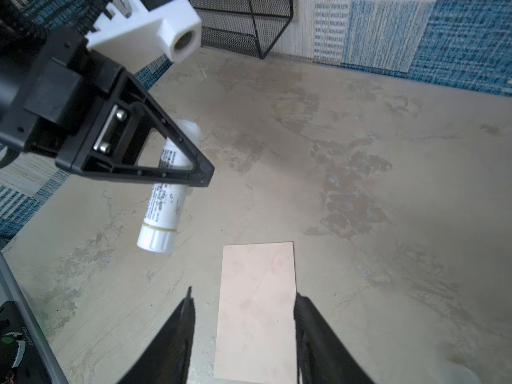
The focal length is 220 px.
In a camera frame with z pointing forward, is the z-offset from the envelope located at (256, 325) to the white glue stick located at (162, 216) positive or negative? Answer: negative
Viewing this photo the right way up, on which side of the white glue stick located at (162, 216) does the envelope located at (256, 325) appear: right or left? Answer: right
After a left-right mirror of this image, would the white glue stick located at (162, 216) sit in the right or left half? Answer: right
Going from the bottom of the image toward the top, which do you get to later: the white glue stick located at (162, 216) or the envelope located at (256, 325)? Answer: the white glue stick
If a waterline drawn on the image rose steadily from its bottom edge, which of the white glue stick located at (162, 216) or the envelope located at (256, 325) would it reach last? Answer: the white glue stick
